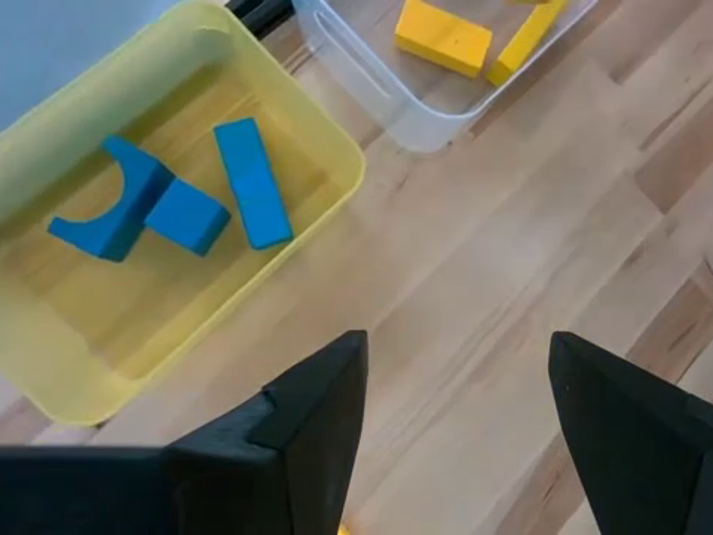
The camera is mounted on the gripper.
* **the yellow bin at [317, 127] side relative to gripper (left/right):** Left
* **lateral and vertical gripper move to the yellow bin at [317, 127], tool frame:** Left by 69 mm, then up by 40 mm
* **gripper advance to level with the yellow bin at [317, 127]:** 179 mm
